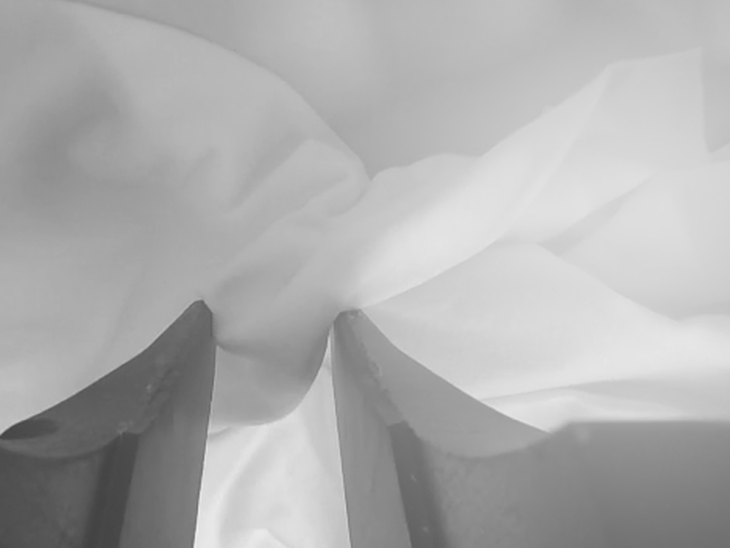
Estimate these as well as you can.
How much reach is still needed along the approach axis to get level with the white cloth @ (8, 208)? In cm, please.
approximately 2.4 centimetres

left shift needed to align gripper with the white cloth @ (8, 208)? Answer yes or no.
yes

